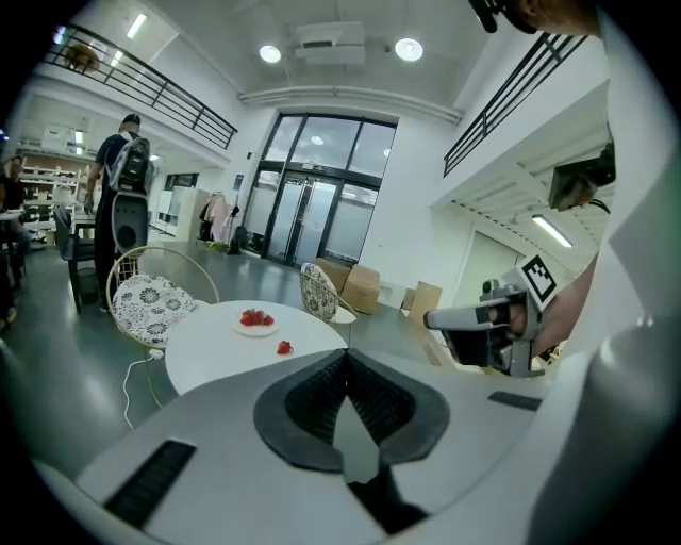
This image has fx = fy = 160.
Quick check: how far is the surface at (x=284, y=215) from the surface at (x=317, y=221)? around 0.92 m
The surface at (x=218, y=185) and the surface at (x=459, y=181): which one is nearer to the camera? the surface at (x=459, y=181)
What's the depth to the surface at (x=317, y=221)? around 3.88 m
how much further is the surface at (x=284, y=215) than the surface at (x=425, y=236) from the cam around 0.61 m
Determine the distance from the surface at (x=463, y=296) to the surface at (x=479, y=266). around 0.83 m
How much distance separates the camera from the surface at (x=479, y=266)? around 3.20 m
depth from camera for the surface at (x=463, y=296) around 3.33 m
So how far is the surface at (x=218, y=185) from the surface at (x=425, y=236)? around 5.86 m
